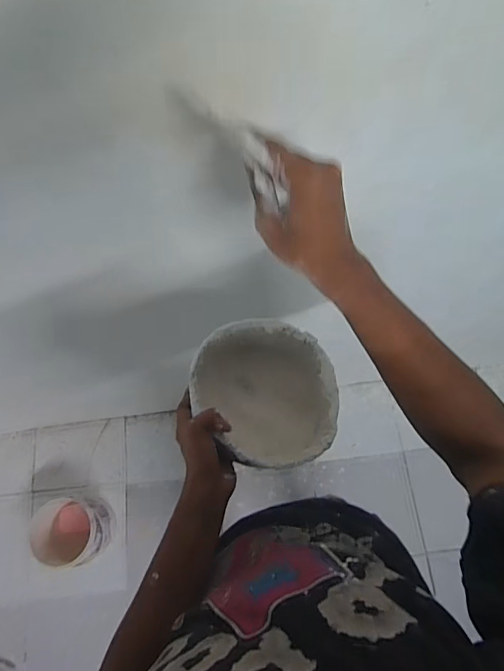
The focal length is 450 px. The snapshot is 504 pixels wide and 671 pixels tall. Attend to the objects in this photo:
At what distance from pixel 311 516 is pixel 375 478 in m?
0.853

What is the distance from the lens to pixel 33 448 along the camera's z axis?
1.420 m

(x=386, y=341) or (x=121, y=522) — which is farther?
(x=121, y=522)

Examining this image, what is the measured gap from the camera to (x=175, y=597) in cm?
45.6

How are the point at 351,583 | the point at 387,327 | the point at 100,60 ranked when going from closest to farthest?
the point at 351,583 < the point at 387,327 < the point at 100,60

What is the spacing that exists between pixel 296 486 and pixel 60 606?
0.768 metres

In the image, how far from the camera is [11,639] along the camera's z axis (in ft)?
4.146

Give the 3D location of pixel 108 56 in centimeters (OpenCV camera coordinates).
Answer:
(-29.9, -58.0, 94.1)

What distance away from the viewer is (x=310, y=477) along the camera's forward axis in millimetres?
1392

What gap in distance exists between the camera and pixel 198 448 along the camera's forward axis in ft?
1.640

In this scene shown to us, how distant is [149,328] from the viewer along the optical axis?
1.375m

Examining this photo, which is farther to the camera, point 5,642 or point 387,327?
point 5,642

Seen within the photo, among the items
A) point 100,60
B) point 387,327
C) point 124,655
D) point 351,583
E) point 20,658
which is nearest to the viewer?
point 351,583

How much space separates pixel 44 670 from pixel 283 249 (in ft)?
4.787

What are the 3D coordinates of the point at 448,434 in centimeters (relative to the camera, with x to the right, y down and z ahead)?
(18.1, 9.1, 41.6)

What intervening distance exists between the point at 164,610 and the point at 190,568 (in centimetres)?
4.4

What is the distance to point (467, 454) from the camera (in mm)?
413

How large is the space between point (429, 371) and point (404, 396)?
48 mm

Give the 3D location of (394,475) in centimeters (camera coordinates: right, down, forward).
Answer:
(40.3, 39.8, 128.1)

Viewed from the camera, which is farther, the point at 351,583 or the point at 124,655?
the point at 124,655

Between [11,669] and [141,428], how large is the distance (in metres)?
0.714

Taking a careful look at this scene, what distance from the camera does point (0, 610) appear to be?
128.1cm

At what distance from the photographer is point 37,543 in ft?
3.975
